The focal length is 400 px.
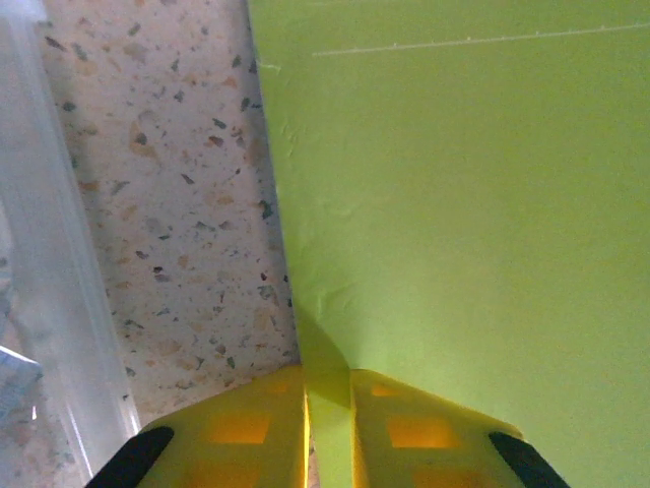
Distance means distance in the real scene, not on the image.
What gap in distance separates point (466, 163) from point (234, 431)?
6.9cm

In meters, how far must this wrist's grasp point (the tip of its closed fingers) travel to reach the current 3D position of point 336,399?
0.003

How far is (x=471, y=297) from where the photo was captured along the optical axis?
0.300 ft

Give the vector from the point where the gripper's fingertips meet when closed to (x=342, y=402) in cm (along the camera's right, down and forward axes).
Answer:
(0.3, 0.4, 0.1)

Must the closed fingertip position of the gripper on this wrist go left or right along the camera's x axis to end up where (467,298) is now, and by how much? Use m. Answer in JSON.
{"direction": "right", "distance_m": 0.032}

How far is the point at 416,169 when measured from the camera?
79mm

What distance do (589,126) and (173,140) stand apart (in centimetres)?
8.5

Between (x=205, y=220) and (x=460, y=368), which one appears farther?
(x=460, y=368)

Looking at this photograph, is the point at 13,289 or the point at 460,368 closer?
the point at 13,289

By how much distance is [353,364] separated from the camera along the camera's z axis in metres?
0.09

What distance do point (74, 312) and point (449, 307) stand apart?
7.9 centimetres

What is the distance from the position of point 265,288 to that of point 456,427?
4.4cm

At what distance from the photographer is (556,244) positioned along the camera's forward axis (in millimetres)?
91

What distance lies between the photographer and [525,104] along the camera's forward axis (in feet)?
0.26

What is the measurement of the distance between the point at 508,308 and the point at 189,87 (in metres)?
0.08

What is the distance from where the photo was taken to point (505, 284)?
0.09m

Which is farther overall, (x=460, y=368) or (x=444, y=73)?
(x=460, y=368)

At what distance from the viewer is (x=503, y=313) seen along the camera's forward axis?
95mm

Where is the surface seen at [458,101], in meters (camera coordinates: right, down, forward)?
(0.026, -0.028, 0.077)

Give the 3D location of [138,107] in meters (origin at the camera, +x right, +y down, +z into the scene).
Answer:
(-0.032, -0.023, 0.067)

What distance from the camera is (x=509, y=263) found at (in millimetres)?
90

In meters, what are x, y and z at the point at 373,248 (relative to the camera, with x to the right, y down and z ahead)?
(0.010, 0.001, 0.083)

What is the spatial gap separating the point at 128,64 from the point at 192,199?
2.5 cm

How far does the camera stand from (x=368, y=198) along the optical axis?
0.08 meters
